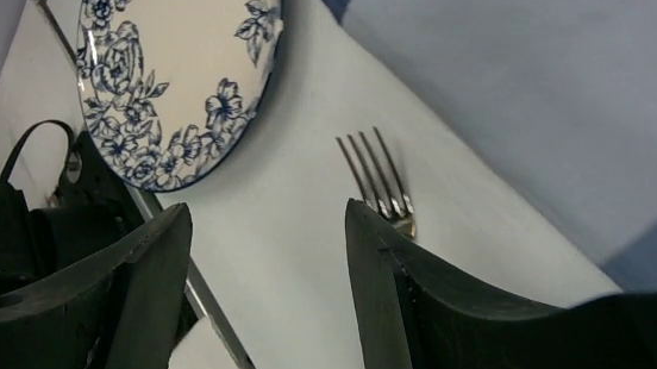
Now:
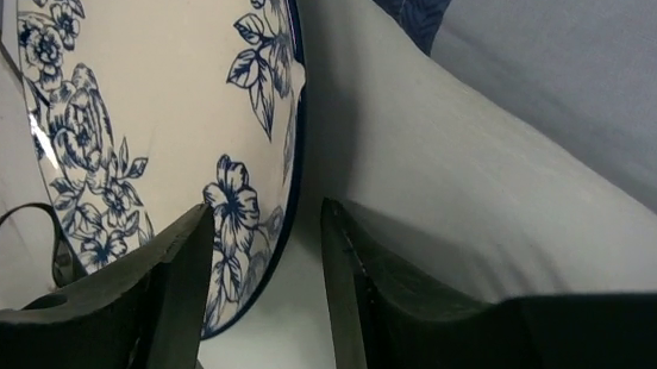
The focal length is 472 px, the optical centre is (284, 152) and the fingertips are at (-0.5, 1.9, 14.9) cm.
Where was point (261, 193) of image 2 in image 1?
[245, 98]
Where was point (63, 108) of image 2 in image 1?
[105, 50]
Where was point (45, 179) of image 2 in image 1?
[81, 96]
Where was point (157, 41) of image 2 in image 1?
[192, 10]
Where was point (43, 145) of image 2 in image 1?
[82, 75]
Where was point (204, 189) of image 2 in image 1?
[206, 100]
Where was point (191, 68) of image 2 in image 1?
[212, 27]
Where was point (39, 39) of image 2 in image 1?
[98, 0]
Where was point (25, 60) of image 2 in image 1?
[84, 12]
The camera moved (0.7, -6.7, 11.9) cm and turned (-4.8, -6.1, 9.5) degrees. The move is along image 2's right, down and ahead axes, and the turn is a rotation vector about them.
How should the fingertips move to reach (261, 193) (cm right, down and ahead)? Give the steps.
In image 1: (245, 98)
Lens distortion: small
Corrected for the turn = (245, 98) rotated by (4.8, 6.1, -9.5) degrees = (283, 61)
Disparity in y = 61 - 193 = -132 px
Pixels from centre = 61 - 152 = -91 px
Depth = (focal length * move down - pixels from centre * move ahead) / disparity = (472 * (-6.7) - (-91) * 11.9) / (-132) = (-3162.4 - (-1082.9)) / (-132) = -2079.5 / (-132) = 15.8 cm
Right of the camera = (x - centre x) * depth / focal length = (261 - 284) * 15.8 / 472 = -0.8 cm
Down from the camera = (y - centre y) * depth / focal length = (193 - 152) * 15.8 / 472 = 1.4 cm
Offset = (right, down, depth) - fingertips = (-0.8, 1.4, 15.8) - (-0.5, 1.9, 14.9) = (-0.3, -0.5, 0.9) cm
Between the fingers? maybe
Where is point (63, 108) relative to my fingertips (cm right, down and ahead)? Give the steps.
In image 1: (105, 50)
Lens distortion: small
Corrected for the turn = (105, 50) rotated by (4.8, 6.1, -9.5) degrees = (140, 39)
Disparity in x = 140 - 63 = 77 px
Pixels from centre = 140 - 284 = -144 px
Depth = (focal length * move right - pixels from centre * move ahead) / disparity = (472 * 0.7 - (-144) * 11.9) / 77 = (330.4 - (-1713.6)) / 77 = 2044 / 77 = 26.5 cm
Right of the camera = (x - centre x) * depth / focal length = (63 - 284) * 26.5 / 472 = -12.4 cm
Down from the camera = (y - centre y) * depth / focal length = (108 - 152) * 26.5 / 472 = -2.5 cm
Offset = (right, down, depth) - fingertips = (-12.4, -2.5, 26.5) - (-0.5, 1.9, 14.9) = (-11.9, -4.4, 11.6) cm
Between the fingers? no
